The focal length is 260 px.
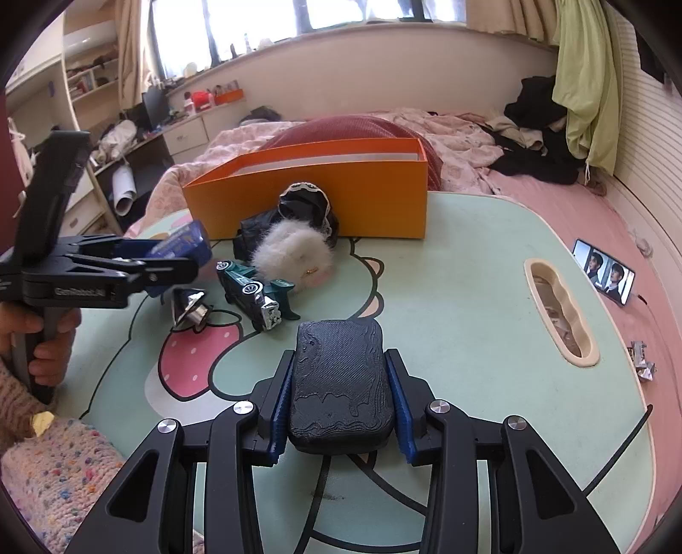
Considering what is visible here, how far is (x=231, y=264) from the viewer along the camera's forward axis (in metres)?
0.168

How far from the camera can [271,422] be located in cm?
7.1

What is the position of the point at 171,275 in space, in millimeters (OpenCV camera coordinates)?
(-111, -9, 146)

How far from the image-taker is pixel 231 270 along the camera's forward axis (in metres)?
0.163

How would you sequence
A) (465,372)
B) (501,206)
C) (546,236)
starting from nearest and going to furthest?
1. (465,372)
2. (546,236)
3. (501,206)

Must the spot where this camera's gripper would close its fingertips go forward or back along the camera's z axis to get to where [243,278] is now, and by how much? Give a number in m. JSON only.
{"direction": "forward", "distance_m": 0.027}

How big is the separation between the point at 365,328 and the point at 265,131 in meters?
0.997

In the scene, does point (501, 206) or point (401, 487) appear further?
point (501, 206)

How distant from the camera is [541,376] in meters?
0.107

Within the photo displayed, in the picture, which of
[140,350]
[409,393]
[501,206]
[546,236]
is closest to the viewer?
[409,393]

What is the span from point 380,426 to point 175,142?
1703 mm

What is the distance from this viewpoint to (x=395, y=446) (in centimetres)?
9.8

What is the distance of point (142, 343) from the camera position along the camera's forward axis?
15.9 centimetres

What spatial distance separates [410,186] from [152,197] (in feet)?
1.979

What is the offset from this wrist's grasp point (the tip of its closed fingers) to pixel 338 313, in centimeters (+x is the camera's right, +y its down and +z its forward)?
(-0.3, -2.2, 3.4)

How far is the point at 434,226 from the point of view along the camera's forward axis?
0.229m

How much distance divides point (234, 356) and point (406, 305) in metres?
0.110

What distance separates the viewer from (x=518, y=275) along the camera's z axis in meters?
0.168

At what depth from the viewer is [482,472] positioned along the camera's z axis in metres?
0.082

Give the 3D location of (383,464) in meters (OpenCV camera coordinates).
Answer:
(0.018, 0.074, 0.092)

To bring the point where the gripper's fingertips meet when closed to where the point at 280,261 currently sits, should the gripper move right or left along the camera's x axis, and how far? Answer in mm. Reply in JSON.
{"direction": "left", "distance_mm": 38}

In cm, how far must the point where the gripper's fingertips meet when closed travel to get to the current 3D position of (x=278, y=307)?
5.4

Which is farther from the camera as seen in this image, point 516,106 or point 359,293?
point 516,106

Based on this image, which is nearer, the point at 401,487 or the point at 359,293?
the point at 401,487

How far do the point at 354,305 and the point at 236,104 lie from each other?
5.338 feet

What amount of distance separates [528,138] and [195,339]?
1287 millimetres

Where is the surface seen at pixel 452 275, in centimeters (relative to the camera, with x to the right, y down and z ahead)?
(8.0, -1.0, 17.7)
